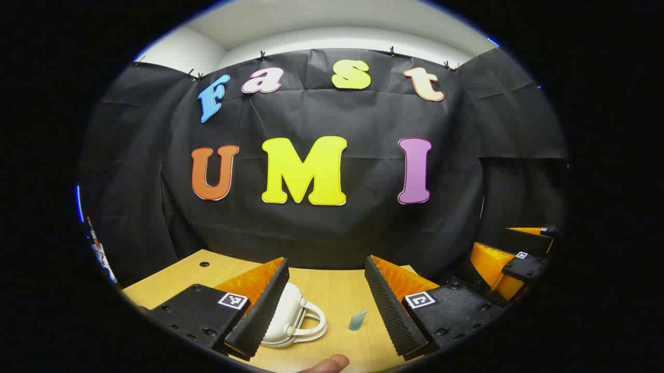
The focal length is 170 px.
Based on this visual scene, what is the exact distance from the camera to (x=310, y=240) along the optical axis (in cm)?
63.8

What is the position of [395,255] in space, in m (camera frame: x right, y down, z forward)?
(0.291, 0.344, 0.648)

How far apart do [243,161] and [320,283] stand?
656mm

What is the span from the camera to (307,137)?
23.74 inches

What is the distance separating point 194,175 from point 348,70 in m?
0.951

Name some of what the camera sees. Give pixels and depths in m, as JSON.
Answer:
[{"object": "desk", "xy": [337, 290], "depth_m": 0.500}]

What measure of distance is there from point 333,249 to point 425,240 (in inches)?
16.35

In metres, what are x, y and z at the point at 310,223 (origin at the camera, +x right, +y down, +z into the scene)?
(-0.082, 0.158, 0.631)

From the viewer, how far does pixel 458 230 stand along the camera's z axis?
559 mm

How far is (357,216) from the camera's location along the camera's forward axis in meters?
0.633

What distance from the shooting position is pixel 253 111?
610mm

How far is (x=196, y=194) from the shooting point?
0.622 meters

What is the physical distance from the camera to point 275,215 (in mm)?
630

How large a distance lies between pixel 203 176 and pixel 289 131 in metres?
0.499

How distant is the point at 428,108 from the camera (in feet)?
1.879
